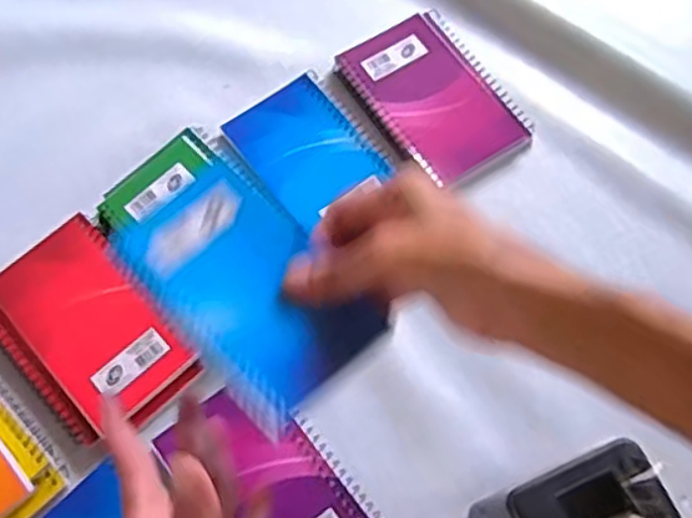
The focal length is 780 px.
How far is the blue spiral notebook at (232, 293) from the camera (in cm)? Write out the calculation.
Edge pixels: (171, 194), (338, 375)
Physical size ≈ 12.5 cm
Size in the image = √((338 - 171)² + (375 - 194)²) = 246 px
Distance from the camera = focal length · physical size / size in the image = 780 · 12.5 / 246 = 39.6 cm
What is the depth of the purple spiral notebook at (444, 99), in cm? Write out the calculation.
Edge pixels: (376, 35), (489, 171)
Physical size ≈ 13.1 cm
Size in the image = √((489 - 376)² + (171 - 35)²) = 177 px
Distance from the camera = focal length · physical size / size in the image = 780 · 13.1 / 177 = 57.7 cm
